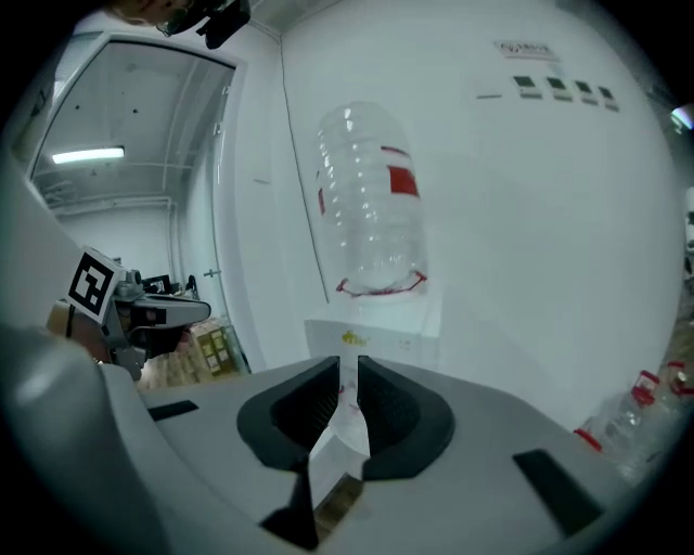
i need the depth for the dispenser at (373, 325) approx. 27.9 centimeters
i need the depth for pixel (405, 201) approx. 29.4 centimeters
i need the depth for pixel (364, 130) approx. 26.5 centimeters
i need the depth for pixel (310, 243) approx. 69.8 centimeters
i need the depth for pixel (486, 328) approx. 39.8 centimeters
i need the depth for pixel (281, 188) approx. 74.2 centimeters
